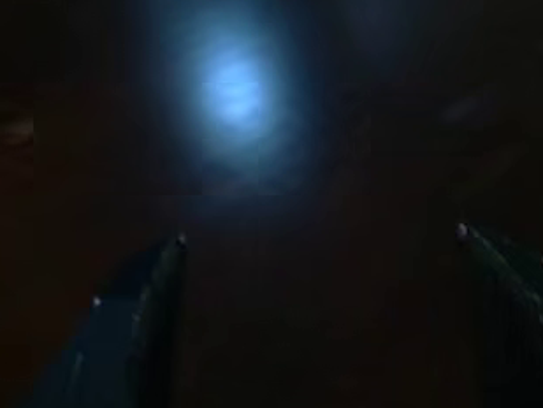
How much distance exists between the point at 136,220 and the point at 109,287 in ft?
0.642

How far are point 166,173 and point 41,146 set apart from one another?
0.065m

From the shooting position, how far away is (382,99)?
31.0cm

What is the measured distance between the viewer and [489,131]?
0.288 meters

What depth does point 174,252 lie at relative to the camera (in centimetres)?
10.3

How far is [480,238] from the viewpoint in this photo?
0.340ft

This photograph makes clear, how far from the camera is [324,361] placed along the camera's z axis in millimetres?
226

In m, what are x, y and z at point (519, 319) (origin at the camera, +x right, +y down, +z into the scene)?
(0.030, 0.014, 0.089)

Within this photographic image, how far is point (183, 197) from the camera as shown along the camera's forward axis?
0.950 ft

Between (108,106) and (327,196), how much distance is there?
0.416 feet

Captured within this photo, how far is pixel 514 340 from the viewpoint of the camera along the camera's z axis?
0.089 meters

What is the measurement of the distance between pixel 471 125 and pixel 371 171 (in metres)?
0.048

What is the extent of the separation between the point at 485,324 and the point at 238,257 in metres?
0.169

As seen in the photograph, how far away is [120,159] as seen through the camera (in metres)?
0.312

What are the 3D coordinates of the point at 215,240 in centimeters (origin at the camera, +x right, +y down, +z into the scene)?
(-2.1, 1.3, 27.1)

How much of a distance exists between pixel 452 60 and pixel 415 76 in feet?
0.065

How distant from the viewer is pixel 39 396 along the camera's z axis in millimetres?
76

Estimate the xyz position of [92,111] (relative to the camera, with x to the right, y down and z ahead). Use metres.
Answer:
(-0.086, -0.044, 0.339)
